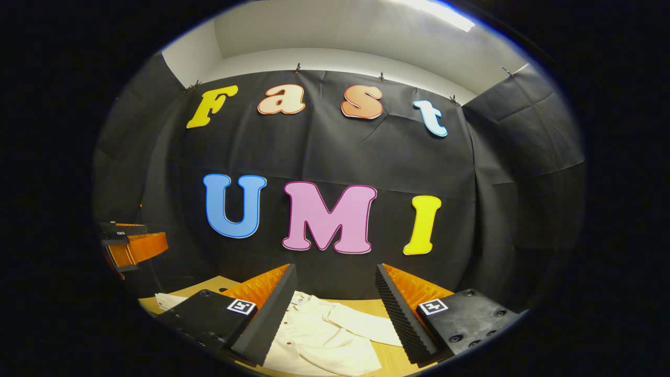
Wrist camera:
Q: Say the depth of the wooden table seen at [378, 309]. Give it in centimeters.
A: 59.2cm.
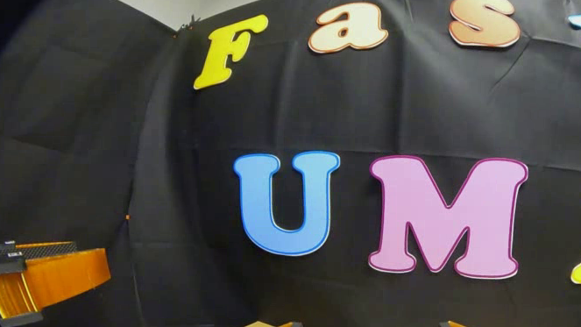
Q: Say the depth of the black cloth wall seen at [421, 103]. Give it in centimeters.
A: 63.9cm.
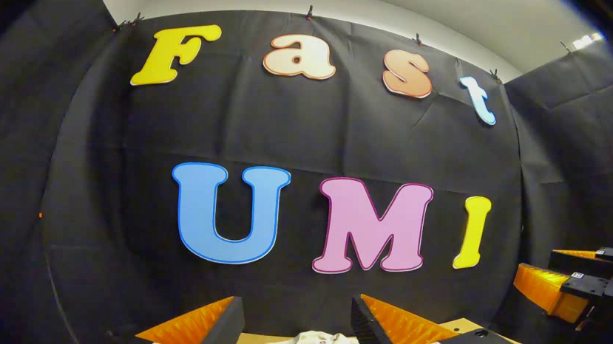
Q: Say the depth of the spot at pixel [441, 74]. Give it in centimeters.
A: 76.5cm.
